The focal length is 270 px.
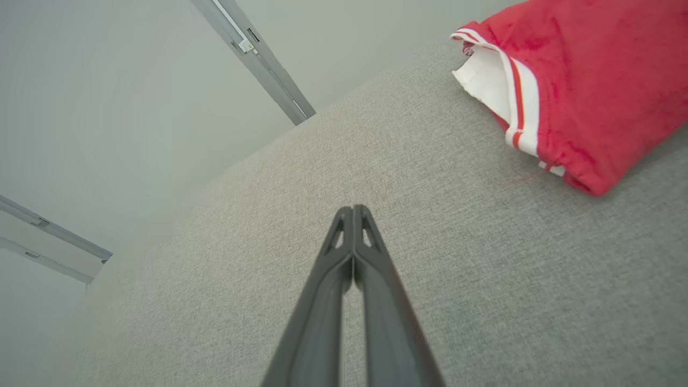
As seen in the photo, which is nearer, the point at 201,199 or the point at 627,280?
the point at 627,280

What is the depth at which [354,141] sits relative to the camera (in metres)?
0.292

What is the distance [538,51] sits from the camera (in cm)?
18.5

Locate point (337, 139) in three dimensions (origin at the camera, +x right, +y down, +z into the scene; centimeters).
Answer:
(-0.7, -6.2, 31.6)

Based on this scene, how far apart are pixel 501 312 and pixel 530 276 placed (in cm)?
2.4

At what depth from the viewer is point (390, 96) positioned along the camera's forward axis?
0.317m

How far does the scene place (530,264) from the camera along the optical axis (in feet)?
0.453

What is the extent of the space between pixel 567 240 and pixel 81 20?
81.6cm

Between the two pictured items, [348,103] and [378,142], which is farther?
[348,103]

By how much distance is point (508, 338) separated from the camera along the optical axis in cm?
12.6

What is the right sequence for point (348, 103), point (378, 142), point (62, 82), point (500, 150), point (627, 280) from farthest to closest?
point (62, 82)
point (348, 103)
point (378, 142)
point (500, 150)
point (627, 280)

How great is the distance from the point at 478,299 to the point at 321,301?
0.372 ft

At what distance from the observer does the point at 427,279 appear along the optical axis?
0.160 m

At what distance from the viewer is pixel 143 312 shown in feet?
1.023

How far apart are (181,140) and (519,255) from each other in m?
0.825

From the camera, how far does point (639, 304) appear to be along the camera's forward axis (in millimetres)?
108

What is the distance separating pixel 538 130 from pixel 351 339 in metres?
0.167

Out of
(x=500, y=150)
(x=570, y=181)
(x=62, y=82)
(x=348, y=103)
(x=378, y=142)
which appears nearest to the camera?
(x=570, y=181)

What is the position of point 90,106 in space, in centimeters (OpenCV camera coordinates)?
(-62.4, -20.9, 62.4)

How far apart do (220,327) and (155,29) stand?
24.12 inches

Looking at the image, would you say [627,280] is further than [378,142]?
No

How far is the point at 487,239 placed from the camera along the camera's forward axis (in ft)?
0.513

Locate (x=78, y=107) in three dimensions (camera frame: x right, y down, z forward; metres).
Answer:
(-0.653, -0.208, 0.621)
